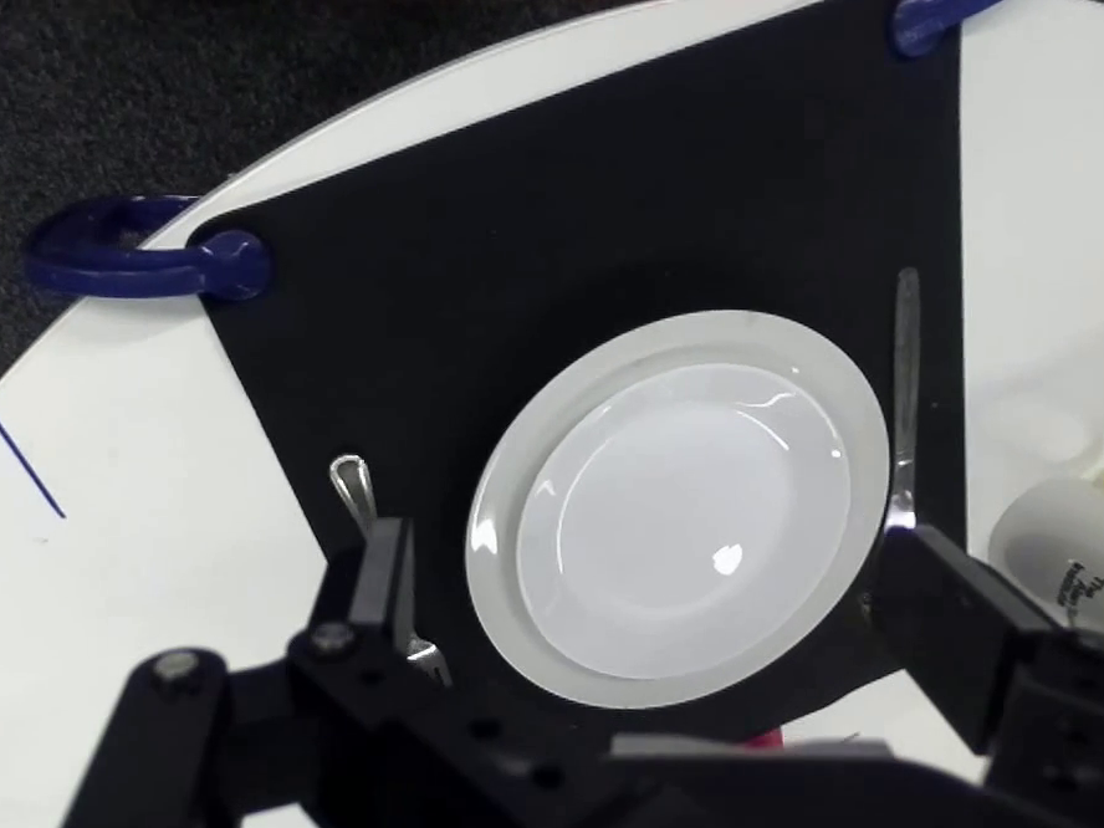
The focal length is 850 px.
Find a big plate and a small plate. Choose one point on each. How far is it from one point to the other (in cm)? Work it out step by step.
Big plate: at (502, 586), depth ≈ 44.8 cm
Small plate: at (685, 521), depth ≈ 47.1 cm
Offset in the image plane ≈ 10.7 cm
Depth offset = 47.1 − 44.8 = 2.3 cm
Total distance = √(offset in the image plane² + depth offset²) = √(10.7² + 2.3²) = 10.9 cm
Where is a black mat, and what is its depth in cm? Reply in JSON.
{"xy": [560, 224], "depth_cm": 39.3}
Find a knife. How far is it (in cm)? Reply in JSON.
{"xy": [908, 359], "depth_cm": 46.7}
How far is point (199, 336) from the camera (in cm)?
38.1
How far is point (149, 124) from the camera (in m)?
1.032
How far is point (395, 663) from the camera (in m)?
0.108
